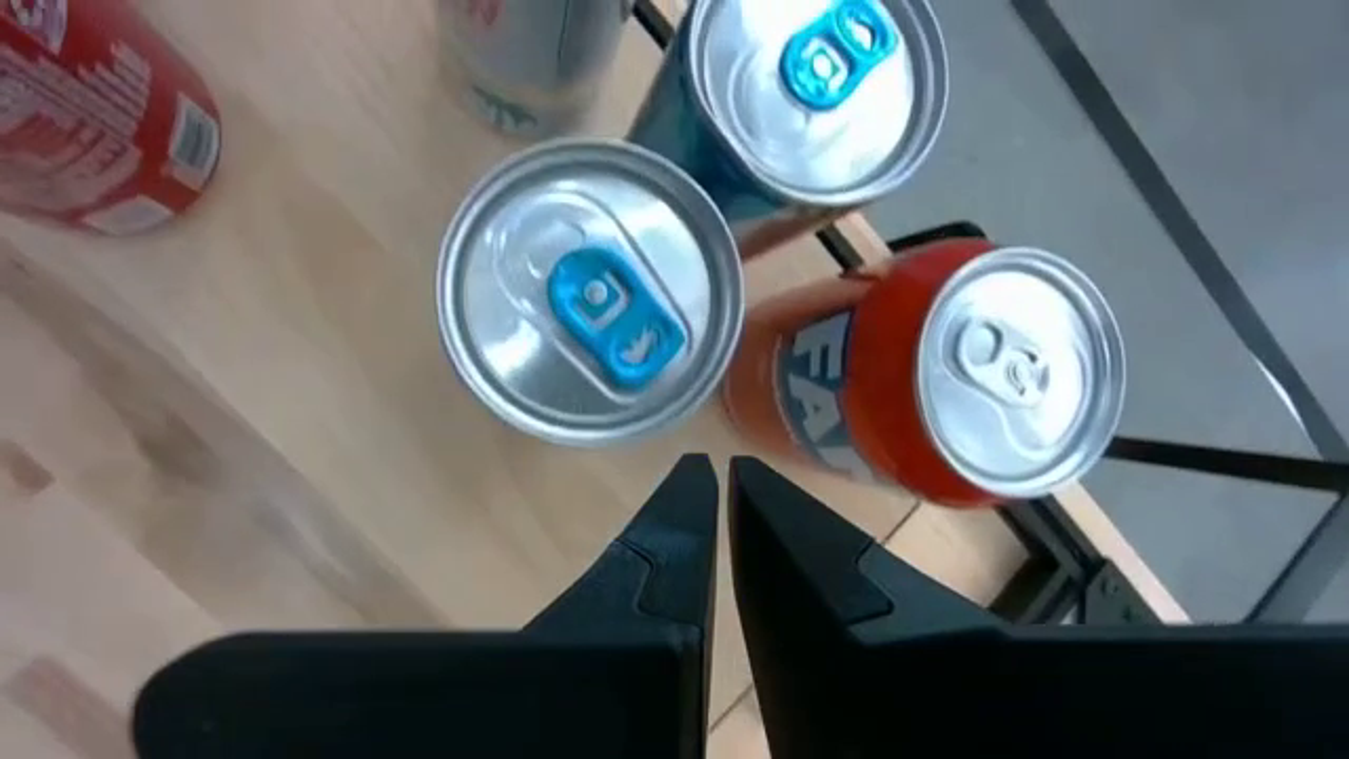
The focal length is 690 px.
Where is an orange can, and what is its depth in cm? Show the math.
Position in the image: (924, 376)
Endpoints: (896, 483), (971, 237)
Size in the image = sqrt((971 - 896)^2 + (483 - 237)^2) = 257 px
Actual size: about 5.8 cm
Depth = focal length * actual size / size in the image = 690 * 5.8 / 257 = 15.6 cm
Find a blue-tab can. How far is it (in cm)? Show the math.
Position in the image: (587, 281)
Endpoints: (590, 140), (590, 445)
Size in the image = 445 - 140 = 305 px
Actual size: about 5.1 cm
Depth = focal length * actual size / size in the image = 690 * 5.1 / 305 = 11.5 cm
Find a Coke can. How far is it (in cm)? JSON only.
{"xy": [110, 117], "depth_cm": 16.1}
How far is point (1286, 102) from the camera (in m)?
1.50
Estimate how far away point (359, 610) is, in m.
0.27
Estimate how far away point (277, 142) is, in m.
0.23
